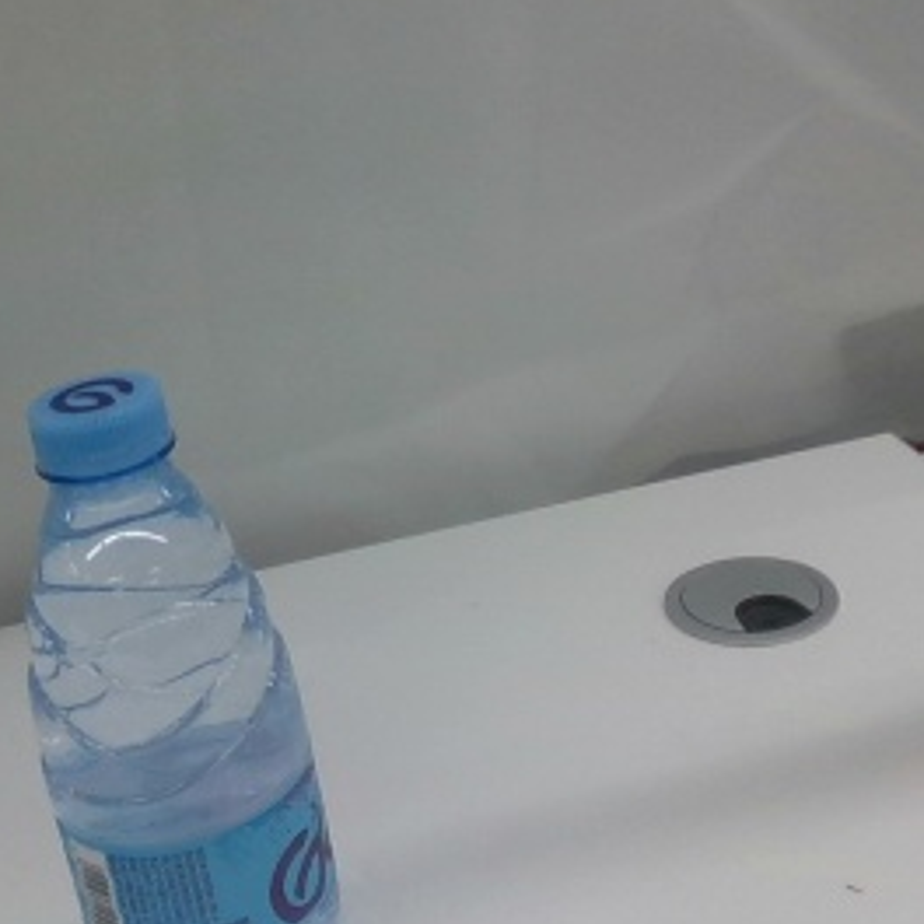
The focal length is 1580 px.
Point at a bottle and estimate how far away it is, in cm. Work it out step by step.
Location: (166, 701)
Opposite edges: (41, 724), (292, 673)
Span in pixels = sqrt((292 - 41)^2 + (724 - 673)^2) = 256 px
True span ≈ 6.2 cm
Depth = focal length * true span / span in pixels = 1580 * 6.2 / 256 = 38.3 cm
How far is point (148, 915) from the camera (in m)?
0.385
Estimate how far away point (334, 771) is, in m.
0.506
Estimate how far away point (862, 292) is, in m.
0.692
